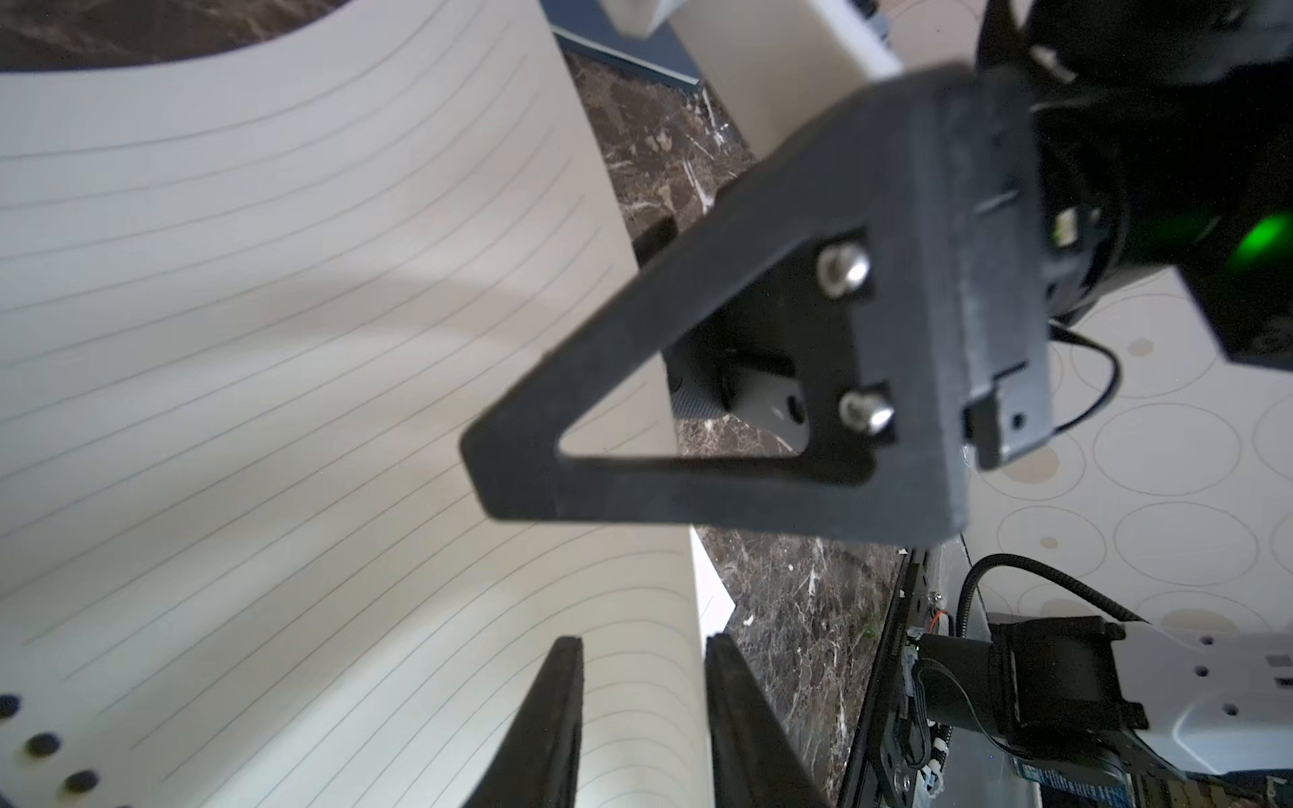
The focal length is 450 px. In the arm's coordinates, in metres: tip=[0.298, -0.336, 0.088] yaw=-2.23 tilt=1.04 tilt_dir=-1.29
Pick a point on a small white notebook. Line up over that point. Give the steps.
Small white notebook: at (312, 228)
Where the gripper would land: (476, 622)
Offset right in the picture ≈ -0.064 m
Offset up in the picture ≈ 0.104 m
Picture right, in the arm's axes = (cos(yaw), sin(yaw)) = (cos(-2.23), sin(-2.23)) = (-0.612, -0.790)
Picture up, in the arm's axes = (-sin(yaw), cos(yaw)) = (0.790, -0.612)
Move = offset right · picture right + offset up · picture up = -0.064 · (-0.612, -0.790) + 0.104 · (0.790, -0.612) = (0.121, -0.013) m
Goal = tip + move = (0.298, -0.336) + (0.121, -0.013) = (0.419, -0.349) m
Distance to move = √(0.121² + (-0.013)²) = 0.122 m
Lined up already (within 0.02 m)? 0.122 ≥ 0.02, so no
